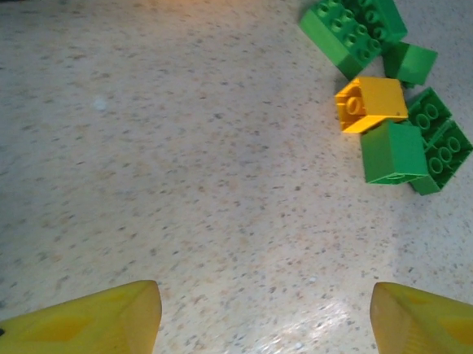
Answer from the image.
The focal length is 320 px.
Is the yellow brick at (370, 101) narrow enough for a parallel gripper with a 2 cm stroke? No.
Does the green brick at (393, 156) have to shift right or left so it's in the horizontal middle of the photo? left
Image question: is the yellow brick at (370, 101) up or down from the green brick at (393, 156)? up
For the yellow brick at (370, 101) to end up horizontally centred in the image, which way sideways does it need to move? left
